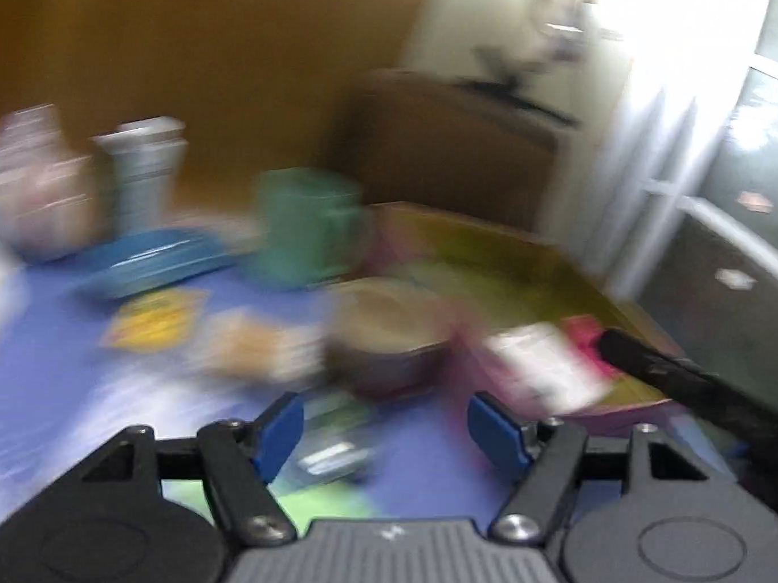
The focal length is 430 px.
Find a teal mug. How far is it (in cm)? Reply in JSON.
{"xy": [304, 229], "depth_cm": 37.7}
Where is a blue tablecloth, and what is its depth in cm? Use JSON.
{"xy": [40, 395], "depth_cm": 18.4}
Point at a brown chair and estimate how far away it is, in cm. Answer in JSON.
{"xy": [444, 150], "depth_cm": 48.4}
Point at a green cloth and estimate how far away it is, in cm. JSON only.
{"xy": [320, 504], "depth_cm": 20.4}
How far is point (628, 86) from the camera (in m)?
0.576
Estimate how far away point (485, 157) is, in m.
0.514
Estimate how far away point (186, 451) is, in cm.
8.6
